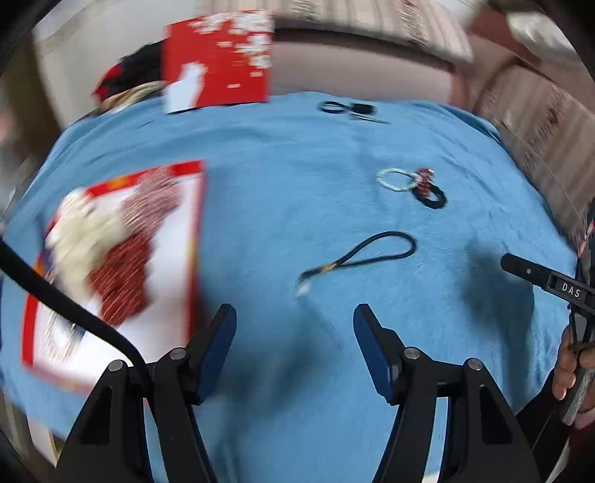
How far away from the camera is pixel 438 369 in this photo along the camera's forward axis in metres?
0.065

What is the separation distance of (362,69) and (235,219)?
20.49 inches

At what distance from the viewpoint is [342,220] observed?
0.790ft

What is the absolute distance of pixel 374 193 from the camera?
0.268m

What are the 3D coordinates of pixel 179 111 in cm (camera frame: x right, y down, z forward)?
(-25.7, -30.4, 39.0)

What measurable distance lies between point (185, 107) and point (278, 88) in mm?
230

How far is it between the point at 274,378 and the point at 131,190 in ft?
0.956

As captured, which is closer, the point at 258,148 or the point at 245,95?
the point at 258,148

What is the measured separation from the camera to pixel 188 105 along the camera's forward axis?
38.4cm

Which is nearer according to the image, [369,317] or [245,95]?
[369,317]

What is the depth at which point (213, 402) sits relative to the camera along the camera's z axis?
0.139m

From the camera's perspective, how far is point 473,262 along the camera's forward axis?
0.713 feet

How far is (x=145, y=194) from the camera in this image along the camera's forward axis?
20.9 cm

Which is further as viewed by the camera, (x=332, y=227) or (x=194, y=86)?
(x=194, y=86)

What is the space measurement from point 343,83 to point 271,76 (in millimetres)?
182

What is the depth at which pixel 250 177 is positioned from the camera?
271 mm

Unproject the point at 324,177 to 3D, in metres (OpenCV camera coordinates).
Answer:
(0.035, -0.090, 0.276)
